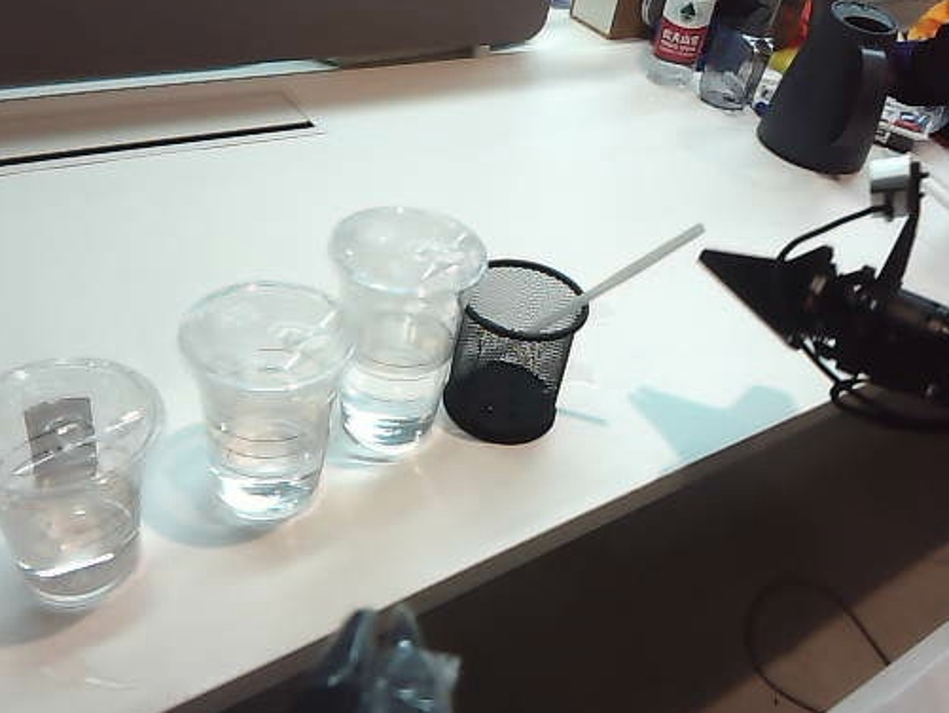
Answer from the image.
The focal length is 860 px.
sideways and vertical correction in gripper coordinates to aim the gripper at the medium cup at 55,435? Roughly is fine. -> 196 mm left, 186 mm down.
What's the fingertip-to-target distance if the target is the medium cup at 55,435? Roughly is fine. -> 385 mm.
